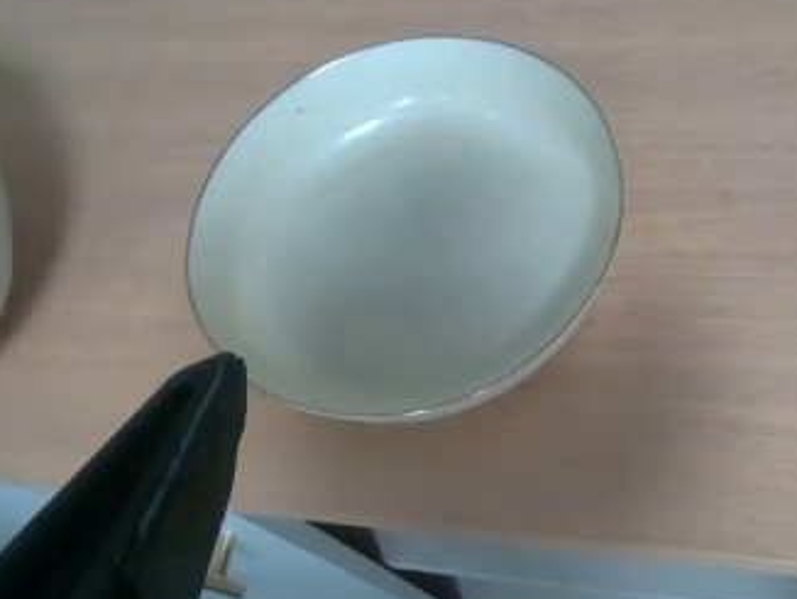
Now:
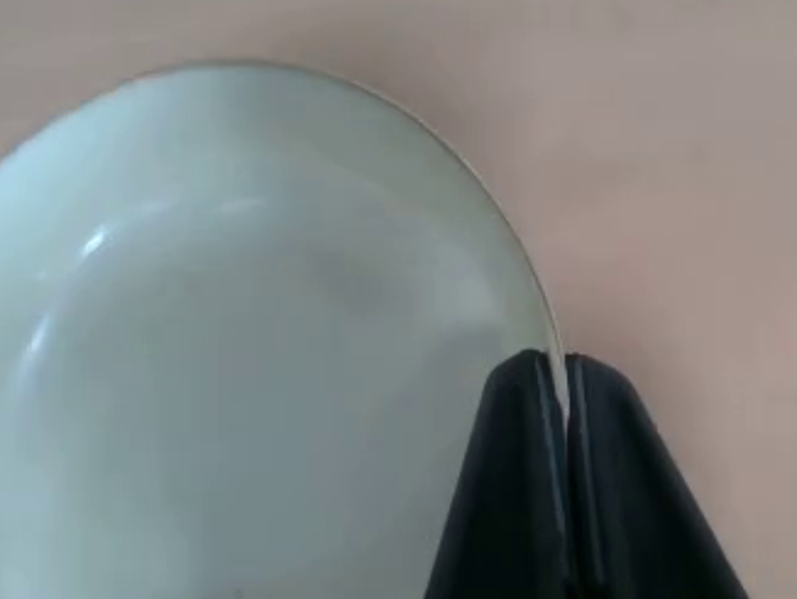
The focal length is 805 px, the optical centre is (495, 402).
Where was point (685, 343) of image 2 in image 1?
[693, 335]
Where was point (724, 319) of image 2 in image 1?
[727, 322]
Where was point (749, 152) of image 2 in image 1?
[772, 202]
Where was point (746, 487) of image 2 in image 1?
[719, 447]
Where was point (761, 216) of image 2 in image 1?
[771, 250]
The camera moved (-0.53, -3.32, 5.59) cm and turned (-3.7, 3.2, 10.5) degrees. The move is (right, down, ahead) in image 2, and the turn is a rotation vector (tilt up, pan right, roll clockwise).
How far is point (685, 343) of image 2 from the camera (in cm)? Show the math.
In image 1: (693, 335)
Lens distortion: small
With the camera's turn undone = (693, 335) rotated by (3.7, -3.2, -10.5) degrees = (628, 253)
Disparity in y = 253 - 343 = -90 px
Pixels from centre = 253 - 402 = -149 px
Depth = (focal length × move down - pixels from centre × move ahead) / disparity = (805 × (-3.32) - (-149) × 5.59) / (-90) = (-2672.6 - (-832.91)) / (-90) = -1839.69 / (-90) = 20.4 cm
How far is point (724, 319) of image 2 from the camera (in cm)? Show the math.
In image 1: (727, 322)
Lens distortion: small
With the camera's turn undone = (727, 322) rotated by (3.7, -3.2, -10.5) degrees = (658, 234)
Disparity in y = 234 - 319 = -85 px
Pixels from centre = 234 - 402 = -168 px
Depth = (focal length × move down - pixels from centre × move ahead) / disparity = (805 × (-3.32) - (-168) × 5.59) / (-85) = (-2672.6 - (-939.12)) / (-85) = -1733.48 / (-85) = 20.4 cm
